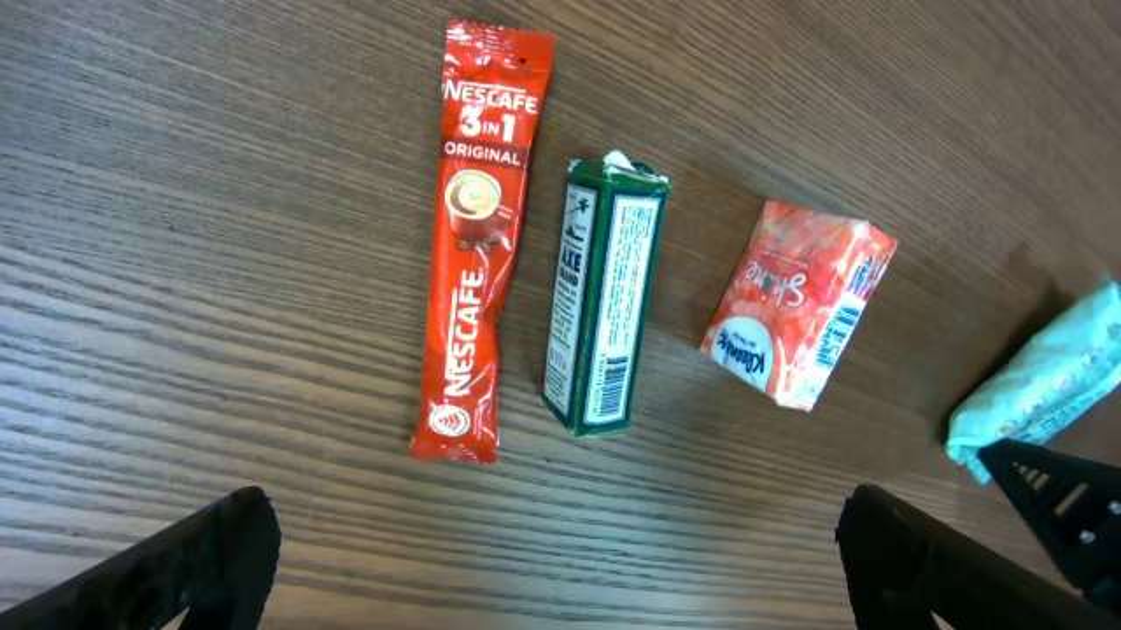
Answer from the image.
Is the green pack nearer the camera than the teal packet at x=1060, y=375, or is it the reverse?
The green pack.
